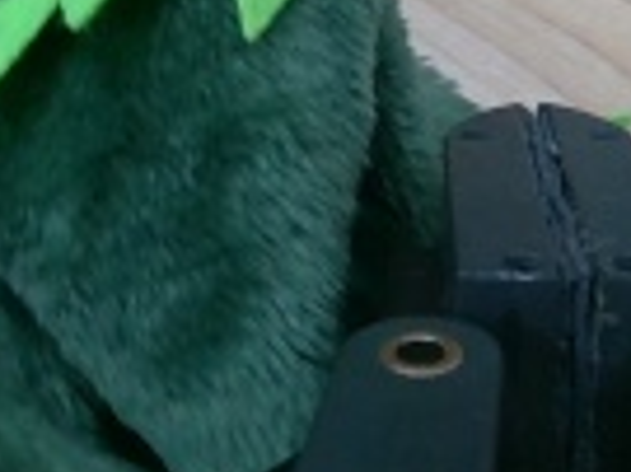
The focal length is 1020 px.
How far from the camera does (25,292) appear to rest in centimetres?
9.8

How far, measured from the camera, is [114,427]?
0.097 metres

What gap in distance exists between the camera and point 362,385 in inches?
2.69

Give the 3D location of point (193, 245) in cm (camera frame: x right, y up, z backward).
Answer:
(-1.1, -0.1, -9.3)

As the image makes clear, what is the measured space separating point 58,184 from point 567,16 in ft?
0.410

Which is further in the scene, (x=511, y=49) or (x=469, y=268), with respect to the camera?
(x=511, y=49)

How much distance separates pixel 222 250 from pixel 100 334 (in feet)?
0.044

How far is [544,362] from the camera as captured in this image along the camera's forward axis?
0.262ft

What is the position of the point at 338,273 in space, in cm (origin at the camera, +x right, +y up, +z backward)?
(0.2, -0.3, -9.2)

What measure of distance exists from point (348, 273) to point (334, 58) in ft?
0.066

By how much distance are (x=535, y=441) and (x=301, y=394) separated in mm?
20

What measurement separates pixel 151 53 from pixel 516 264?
0.126 ft

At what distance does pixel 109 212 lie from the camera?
0.315 feet

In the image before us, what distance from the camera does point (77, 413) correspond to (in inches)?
3.83

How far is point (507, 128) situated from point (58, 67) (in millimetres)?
45

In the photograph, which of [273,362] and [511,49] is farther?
[511,49]

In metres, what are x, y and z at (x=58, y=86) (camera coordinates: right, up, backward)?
(-0.024, 0.014, -0.097)

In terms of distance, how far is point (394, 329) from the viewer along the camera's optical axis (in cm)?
7.4

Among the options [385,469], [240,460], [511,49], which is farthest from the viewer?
[511,49]

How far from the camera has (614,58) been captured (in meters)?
0.184

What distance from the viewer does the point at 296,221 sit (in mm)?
92

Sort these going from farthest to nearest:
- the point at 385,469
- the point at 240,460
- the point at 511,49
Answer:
the point at 511,49, the point at 240,460, the point at 385,469
